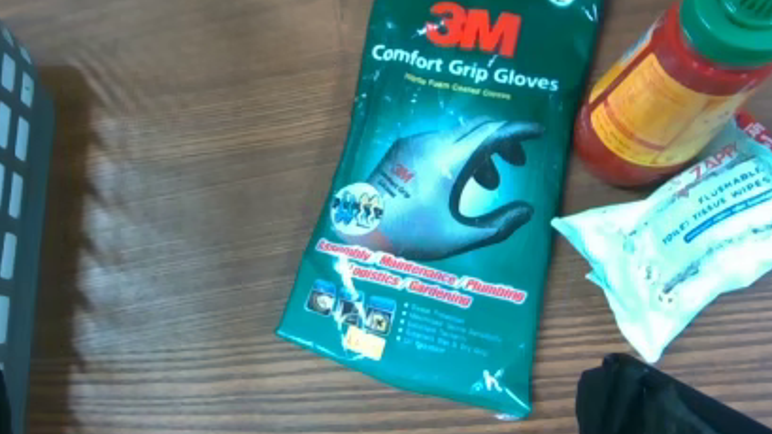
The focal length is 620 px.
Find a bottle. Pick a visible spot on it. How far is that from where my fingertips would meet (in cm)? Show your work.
Where the fingertips would meet: pixel (298, 386), depth: about 9.5 cm
Bottle: pixel (665, 100), depth: about 26.0 cm
Ahead = object depth - fingertip depth = 26.0 - 9.5 = 16.5 cm
Right of the fingertips: about 15.5 cm
Down from the fingertips: about -6.3 cm
Straight-line distance = sqrt(ahead^2 + right^2 + down^2) = sqrt(16.5^2 + 15.5^2 + (-6.3)^2) = 23.5 cm
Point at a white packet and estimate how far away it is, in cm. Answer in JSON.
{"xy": [682, 246], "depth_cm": 30.4}
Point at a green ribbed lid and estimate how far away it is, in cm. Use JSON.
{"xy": [748, 8], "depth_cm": 21.2}
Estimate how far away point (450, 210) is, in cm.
34.7
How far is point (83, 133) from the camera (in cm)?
42.8
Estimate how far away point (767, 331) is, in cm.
31.7
